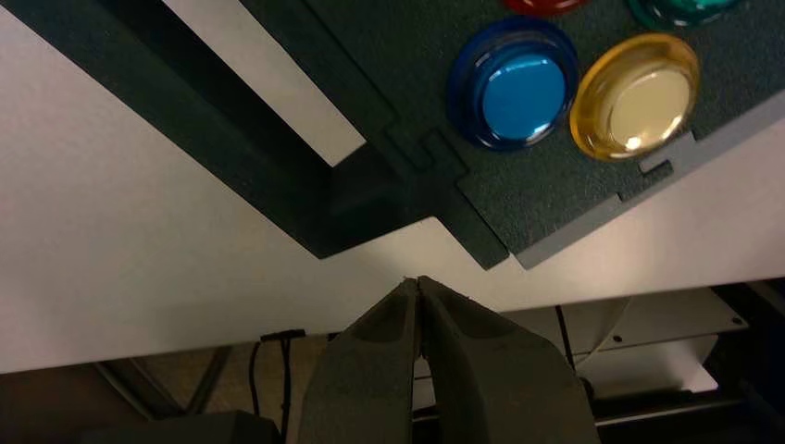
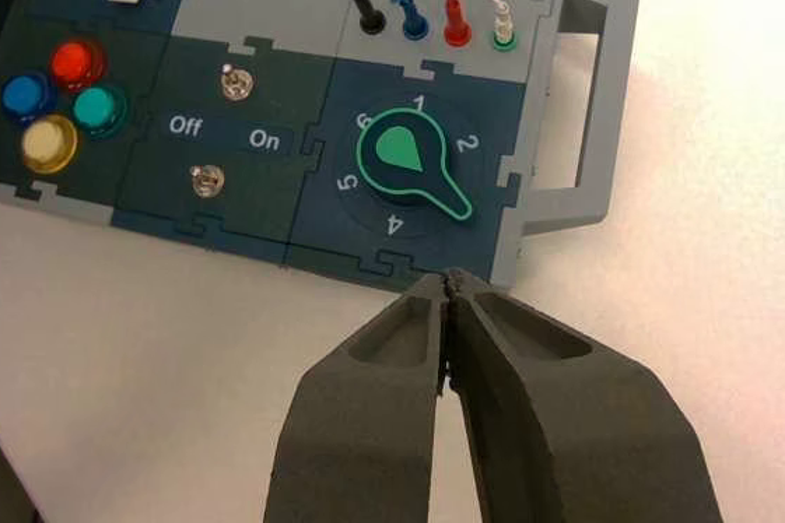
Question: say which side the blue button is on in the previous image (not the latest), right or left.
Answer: right

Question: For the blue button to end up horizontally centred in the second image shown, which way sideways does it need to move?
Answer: right

